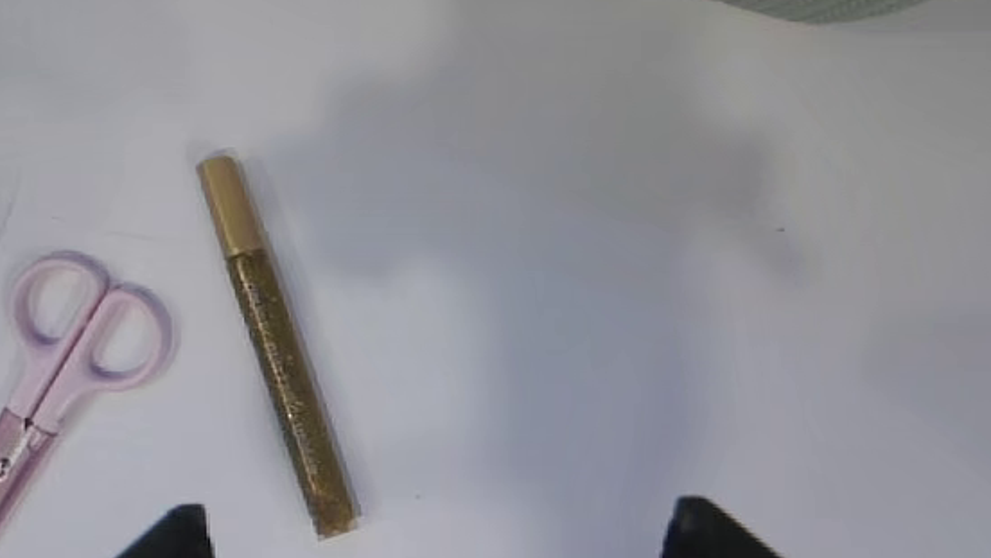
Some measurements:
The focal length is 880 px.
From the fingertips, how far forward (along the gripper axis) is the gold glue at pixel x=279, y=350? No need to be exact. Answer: around 16 cm
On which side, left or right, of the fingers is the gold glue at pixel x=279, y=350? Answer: left
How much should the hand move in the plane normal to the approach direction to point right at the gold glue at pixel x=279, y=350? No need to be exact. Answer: left 5 cm, down 5 cm
